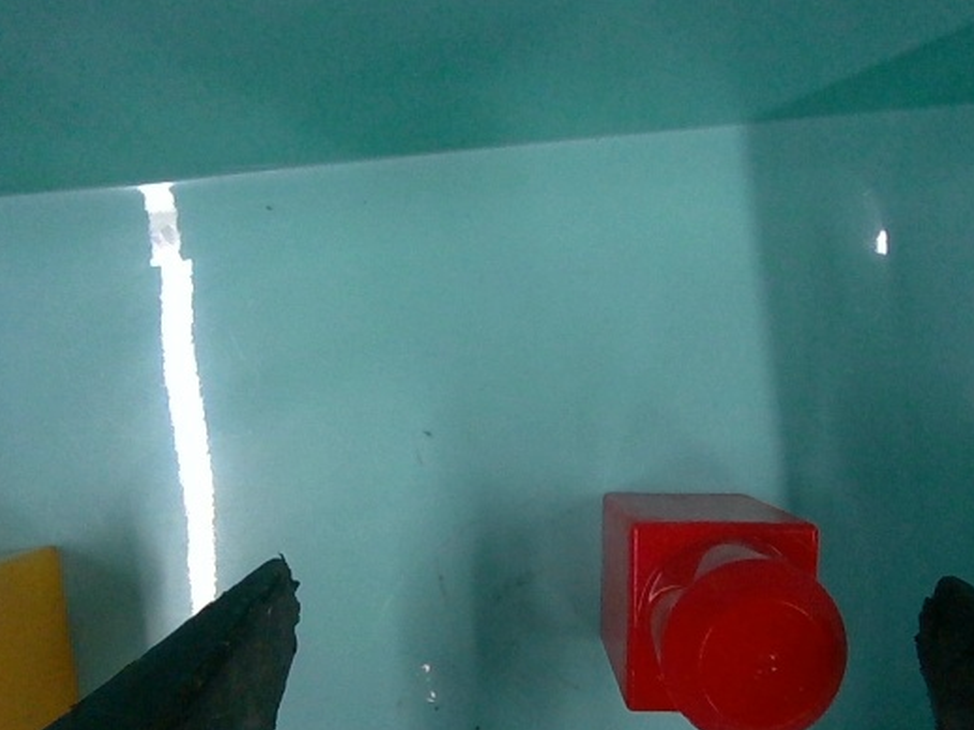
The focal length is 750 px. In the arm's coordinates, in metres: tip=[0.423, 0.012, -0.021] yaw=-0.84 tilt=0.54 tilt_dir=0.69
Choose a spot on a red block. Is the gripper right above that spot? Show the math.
Red block: at (717, 601)
Spot straight below the gripper: (579, 534)
Gap right in the picture ~ 0.014 m
Gap up in the picture ~ -0.001 m
Picture right, in the arm's axes = (cos(yaw), sin(yaw)) = (cos(-0.84), sin(-0.84)) = (0.667, -0.745)
Picture up, in the arm's axes = (-sin(yaw), cos(yaw)) = (0.745, 0.667)
Move = gap right * picture right + gap up * picture up = 0.014 * (0.667, -0.745) + (-0.001) * (0.745, 0.667) = (0.009, -0.011) m
New position = tip + move = (0.423, 0.012) + (0.009, -0.011) = (0.432, 0.001) m
Length of the move = sqrt(0.009**2 + (-0.011)**2) = 0.014 m
Lined up (within 0.02 m)? 0.014 < 0.02, so yes
